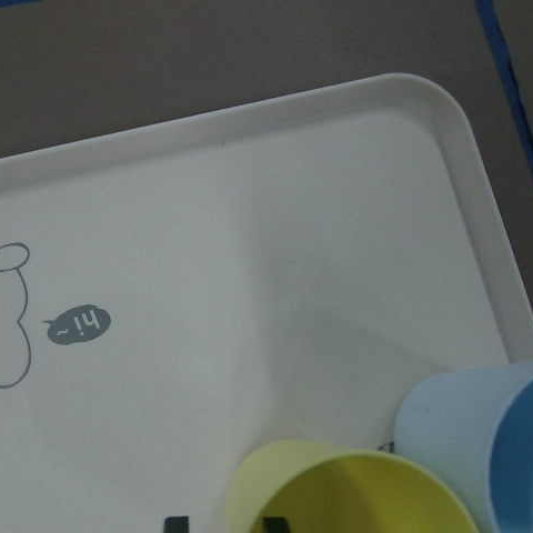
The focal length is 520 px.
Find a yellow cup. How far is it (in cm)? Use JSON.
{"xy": [327, 488], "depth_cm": 22.7}
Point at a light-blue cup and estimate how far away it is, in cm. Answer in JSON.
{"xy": [470, 424], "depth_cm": 18.0}
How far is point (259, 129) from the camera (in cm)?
25.4
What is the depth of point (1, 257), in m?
0.237
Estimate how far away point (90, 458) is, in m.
0.228
